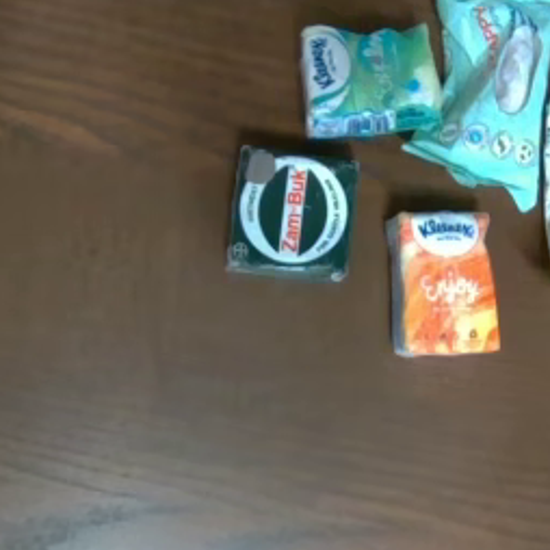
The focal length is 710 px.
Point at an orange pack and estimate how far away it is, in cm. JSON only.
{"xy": [440, 263], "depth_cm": 35.9}
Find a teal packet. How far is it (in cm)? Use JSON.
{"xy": [503, 22], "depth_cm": 36.9}
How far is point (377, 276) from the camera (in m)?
0.391
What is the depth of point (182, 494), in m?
0.373
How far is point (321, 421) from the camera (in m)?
0.383
